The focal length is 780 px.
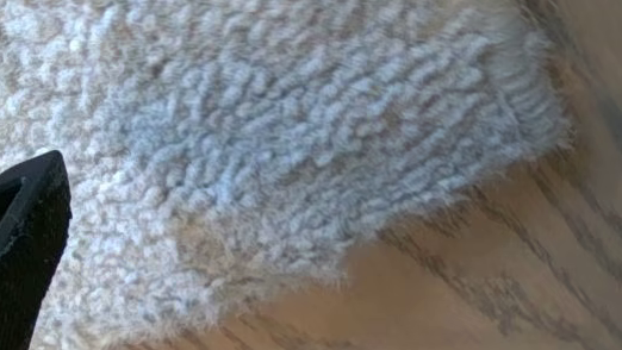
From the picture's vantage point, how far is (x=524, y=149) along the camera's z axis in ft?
0.55

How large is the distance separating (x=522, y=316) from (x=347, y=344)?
0.168ft

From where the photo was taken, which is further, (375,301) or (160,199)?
(375,301)

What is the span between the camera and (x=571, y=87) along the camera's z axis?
16.3cm

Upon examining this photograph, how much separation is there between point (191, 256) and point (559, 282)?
0.11 m

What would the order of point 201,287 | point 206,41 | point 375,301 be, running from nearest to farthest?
1. point 206,41
2. point 201,287
3. point 375,301

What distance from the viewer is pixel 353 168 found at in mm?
151

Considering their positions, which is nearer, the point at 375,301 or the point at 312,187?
the point at 312,187

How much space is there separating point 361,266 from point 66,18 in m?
0.10

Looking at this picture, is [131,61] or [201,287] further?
[201,287]

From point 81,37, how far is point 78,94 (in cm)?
1.1

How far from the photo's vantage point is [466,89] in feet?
0.49

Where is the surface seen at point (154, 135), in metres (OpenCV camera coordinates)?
(-0.029, -0.007, 0.142)

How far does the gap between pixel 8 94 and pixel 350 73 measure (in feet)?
0.20

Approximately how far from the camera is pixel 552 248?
200mm

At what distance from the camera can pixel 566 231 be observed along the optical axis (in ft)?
0.64

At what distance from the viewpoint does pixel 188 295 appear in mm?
169

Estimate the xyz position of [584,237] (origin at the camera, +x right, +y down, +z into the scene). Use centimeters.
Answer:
(7.0, 1.6, 19.8)

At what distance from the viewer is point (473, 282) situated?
20.9cm

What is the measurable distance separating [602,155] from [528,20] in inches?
1.74

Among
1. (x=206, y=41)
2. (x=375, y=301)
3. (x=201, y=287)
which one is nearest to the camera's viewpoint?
(x=206, y=41)

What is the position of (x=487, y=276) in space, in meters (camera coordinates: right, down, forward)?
(0.047, 0.028, 0.207)

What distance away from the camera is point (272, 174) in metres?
0.15
